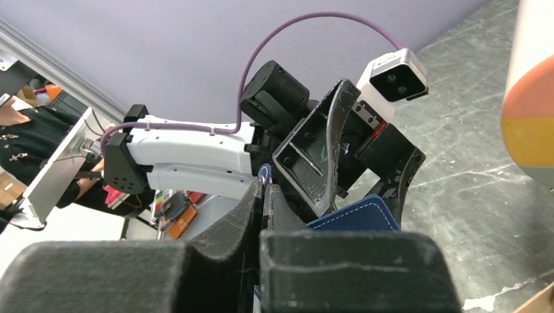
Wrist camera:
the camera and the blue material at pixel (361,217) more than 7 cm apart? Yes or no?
yes
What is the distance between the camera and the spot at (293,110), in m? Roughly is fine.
0.34 m
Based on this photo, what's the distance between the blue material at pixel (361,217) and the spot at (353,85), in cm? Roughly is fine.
13 cm
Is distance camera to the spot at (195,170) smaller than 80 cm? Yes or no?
yes
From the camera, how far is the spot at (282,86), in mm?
331 mm
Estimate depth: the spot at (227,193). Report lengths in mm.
487 mm
